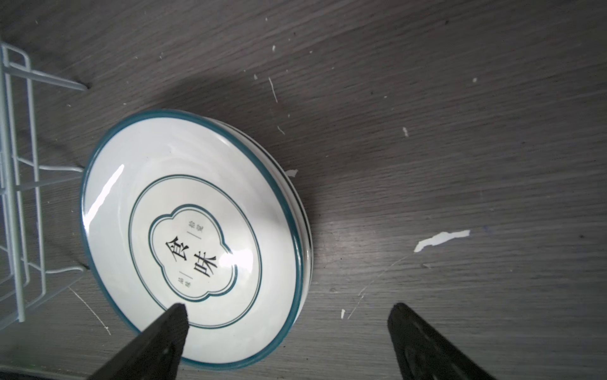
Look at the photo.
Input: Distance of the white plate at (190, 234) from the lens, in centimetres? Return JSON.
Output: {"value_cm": 15.2}
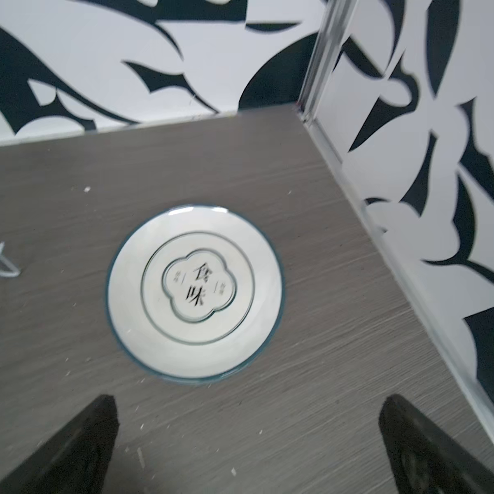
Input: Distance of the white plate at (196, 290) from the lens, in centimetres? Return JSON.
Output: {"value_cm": 32.5}
